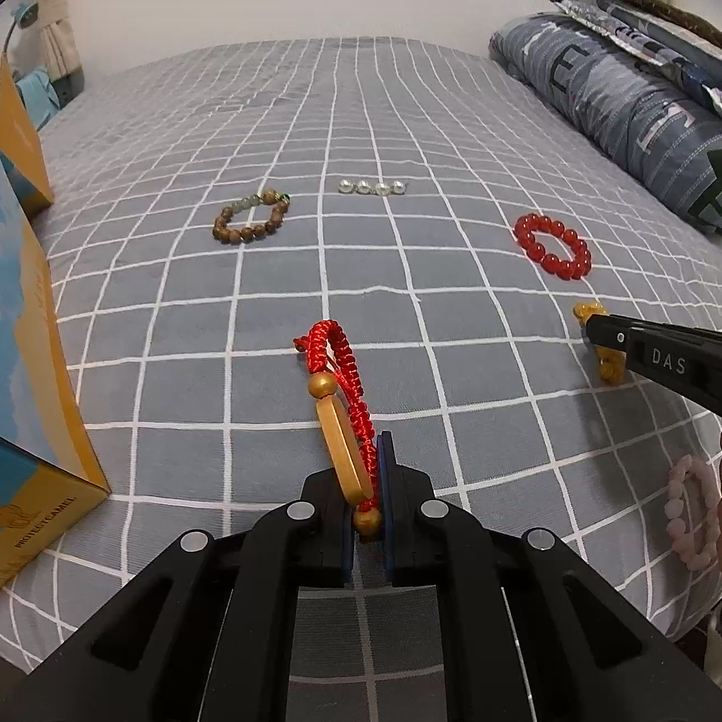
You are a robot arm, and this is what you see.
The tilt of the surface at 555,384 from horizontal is 0°.
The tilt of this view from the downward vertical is 33°.
